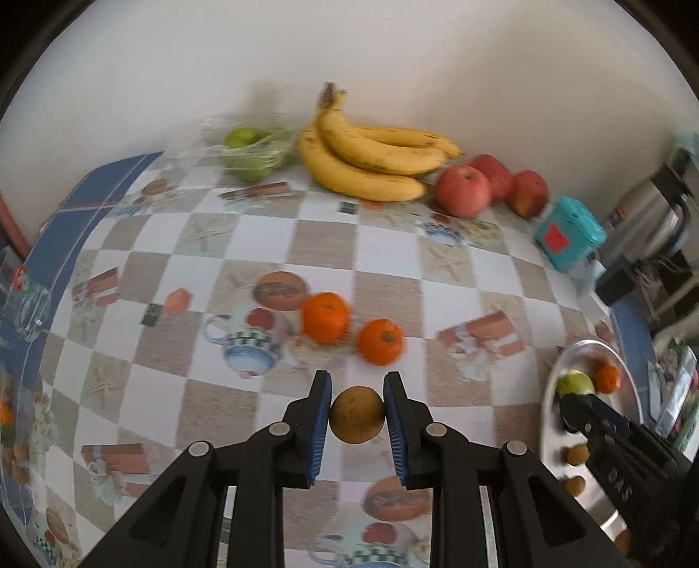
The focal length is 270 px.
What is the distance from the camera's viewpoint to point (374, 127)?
296 millimetres

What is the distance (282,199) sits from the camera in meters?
0.295

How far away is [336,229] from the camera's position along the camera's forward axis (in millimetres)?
279

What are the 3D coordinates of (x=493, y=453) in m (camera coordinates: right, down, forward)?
(0.043, 0.045, 0.066)

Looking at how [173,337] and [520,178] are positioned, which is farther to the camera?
[520,178]

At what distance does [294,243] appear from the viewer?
0.867ft

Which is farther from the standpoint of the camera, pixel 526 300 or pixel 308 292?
pixel 526 300

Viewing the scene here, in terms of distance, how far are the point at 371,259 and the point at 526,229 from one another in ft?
0.902

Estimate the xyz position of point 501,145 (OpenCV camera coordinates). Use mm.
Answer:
(250, -275, 342)

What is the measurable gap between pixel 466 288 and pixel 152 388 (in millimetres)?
320

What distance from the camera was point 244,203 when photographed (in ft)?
0.935

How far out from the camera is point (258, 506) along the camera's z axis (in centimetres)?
4.5

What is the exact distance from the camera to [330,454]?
0.178 m

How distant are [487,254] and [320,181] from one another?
22.4 centimetres

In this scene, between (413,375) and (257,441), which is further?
(413,375)

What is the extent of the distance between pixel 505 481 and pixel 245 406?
0.608ft

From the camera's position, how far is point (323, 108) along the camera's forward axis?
274 millimetres
